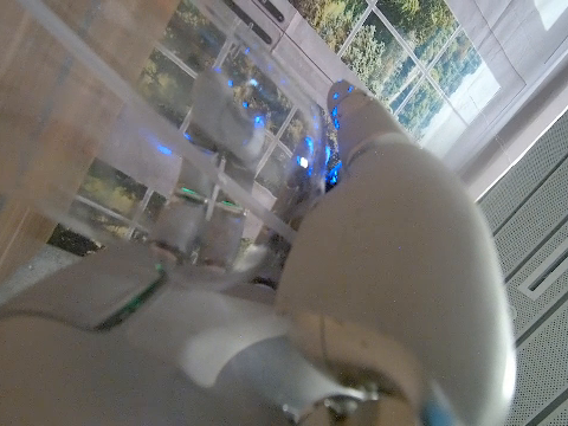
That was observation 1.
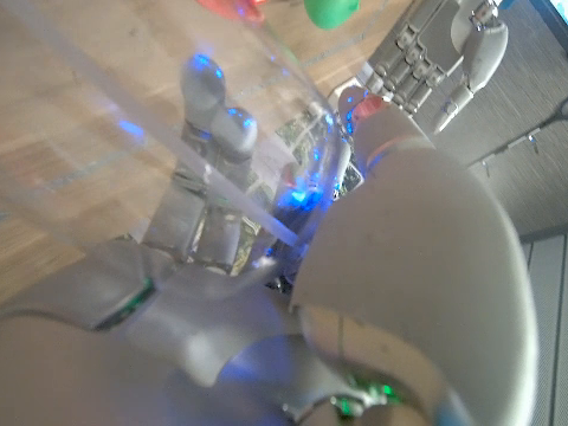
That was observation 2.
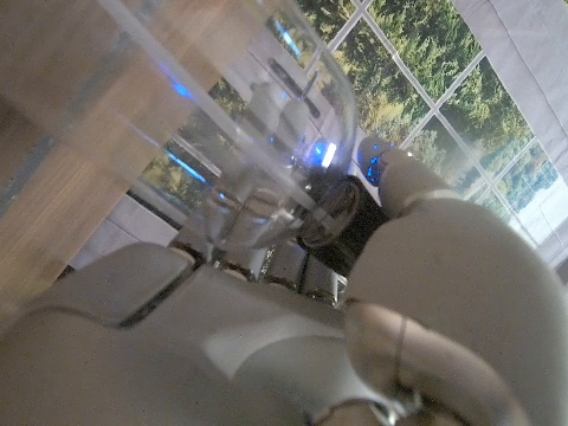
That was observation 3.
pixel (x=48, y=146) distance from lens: 180 millimeters.
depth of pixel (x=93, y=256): 464 millimeters.
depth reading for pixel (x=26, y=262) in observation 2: 396 millimeters.
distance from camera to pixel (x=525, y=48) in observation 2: 1548 millimeters.
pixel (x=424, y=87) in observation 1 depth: 639 millimeters.
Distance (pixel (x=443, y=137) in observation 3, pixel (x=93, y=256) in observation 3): 639 millimeters.
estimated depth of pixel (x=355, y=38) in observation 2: 648 millimeters.
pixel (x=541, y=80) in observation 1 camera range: 665 millimeters.
